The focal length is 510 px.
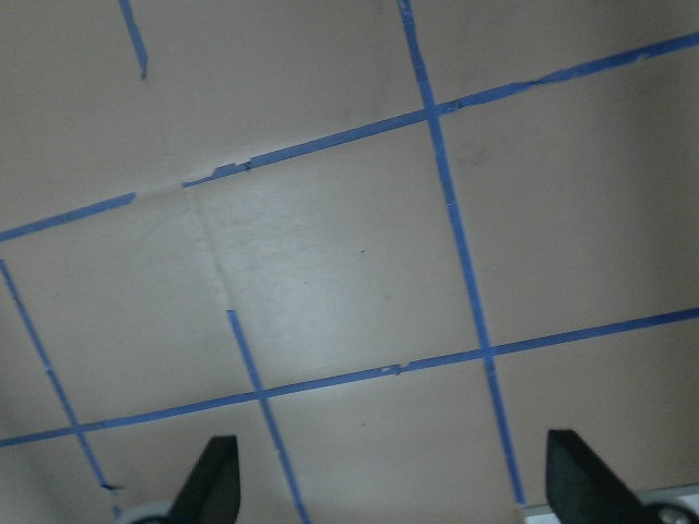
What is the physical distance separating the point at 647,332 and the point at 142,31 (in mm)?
549

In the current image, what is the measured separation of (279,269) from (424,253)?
0.477 feet

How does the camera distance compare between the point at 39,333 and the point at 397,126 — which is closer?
the point at 397,126

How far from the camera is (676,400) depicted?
0.499 m

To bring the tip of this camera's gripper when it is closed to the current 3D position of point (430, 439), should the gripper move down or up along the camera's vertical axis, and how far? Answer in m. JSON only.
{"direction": "down", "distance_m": 0.132}

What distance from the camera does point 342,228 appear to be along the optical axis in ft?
1.609

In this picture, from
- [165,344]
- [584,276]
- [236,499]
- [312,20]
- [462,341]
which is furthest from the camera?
[165,344]

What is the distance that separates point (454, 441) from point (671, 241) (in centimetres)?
28.9

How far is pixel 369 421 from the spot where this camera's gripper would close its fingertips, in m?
0.406

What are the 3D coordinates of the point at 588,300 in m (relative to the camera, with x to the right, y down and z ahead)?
(0.225, 0.035, 0.481)

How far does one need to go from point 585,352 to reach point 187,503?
18.45 inches

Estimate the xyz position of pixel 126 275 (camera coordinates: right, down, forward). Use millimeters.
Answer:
(-238, 13, 537)

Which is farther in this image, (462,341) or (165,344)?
(165,344)

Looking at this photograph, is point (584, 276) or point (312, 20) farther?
point (584, 276)

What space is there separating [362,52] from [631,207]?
27.6 cm

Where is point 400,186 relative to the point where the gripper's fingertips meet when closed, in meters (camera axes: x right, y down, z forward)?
(0.034, -0.130, 0.311)

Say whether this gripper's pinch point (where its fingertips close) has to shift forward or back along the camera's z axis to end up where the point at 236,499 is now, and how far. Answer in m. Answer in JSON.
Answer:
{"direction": "back", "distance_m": 0.018}

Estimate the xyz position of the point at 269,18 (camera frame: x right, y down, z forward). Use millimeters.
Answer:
(-71, -215, 443)

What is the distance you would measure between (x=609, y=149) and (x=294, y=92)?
282 millimetres

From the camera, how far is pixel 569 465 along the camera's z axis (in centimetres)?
13.0

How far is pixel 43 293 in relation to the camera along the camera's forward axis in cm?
55.7

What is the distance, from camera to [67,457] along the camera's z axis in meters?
0.620

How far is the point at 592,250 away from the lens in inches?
18.37

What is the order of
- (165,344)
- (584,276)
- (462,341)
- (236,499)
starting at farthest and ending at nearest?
(165,344)
(462,341)
(584,276)
(236,499)

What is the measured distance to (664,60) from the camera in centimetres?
41.4

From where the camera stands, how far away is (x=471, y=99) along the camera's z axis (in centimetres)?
44.2

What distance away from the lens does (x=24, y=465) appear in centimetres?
63.3
